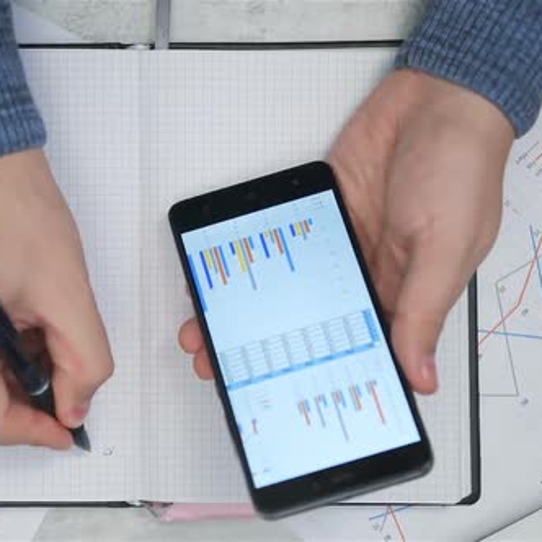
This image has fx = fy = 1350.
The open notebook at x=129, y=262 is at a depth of 0.612 metres.
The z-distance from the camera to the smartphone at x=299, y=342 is 0.580 metres.
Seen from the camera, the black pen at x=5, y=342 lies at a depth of 0.521 metres.
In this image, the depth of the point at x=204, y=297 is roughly 0.588 metres.
